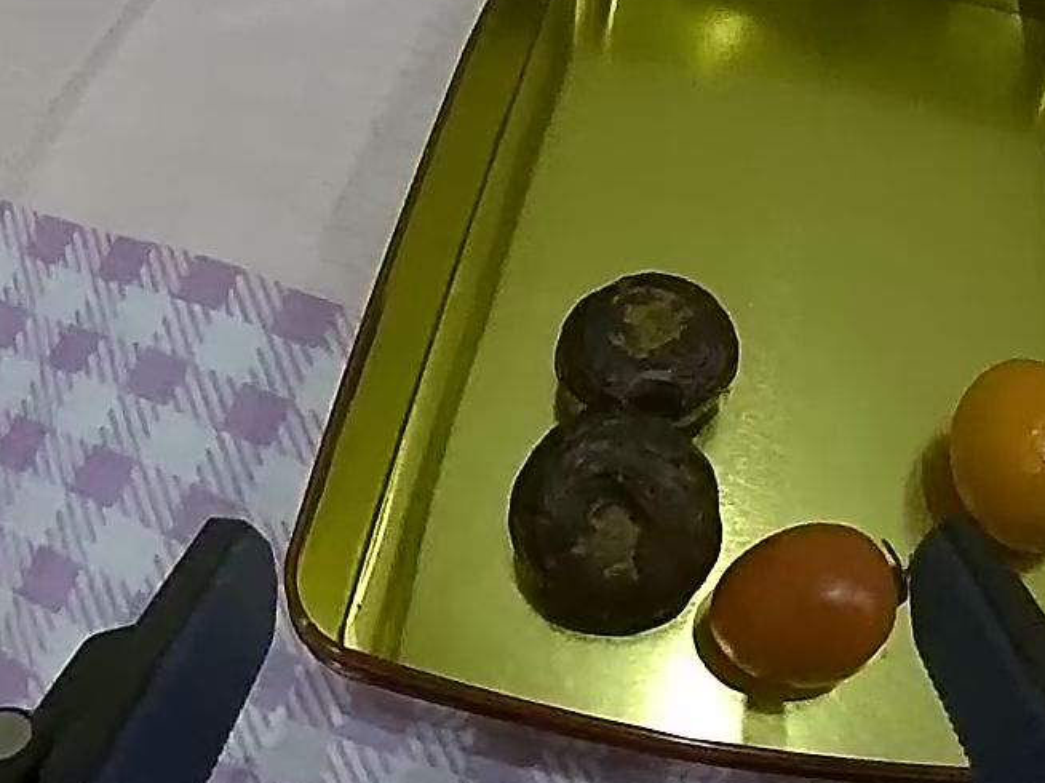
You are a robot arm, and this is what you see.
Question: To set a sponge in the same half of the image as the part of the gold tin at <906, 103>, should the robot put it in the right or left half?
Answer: right

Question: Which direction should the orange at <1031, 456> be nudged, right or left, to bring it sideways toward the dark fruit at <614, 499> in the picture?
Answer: left

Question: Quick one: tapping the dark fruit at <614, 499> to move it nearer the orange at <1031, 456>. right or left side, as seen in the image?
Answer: left

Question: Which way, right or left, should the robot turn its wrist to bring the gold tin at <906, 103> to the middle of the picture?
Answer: right

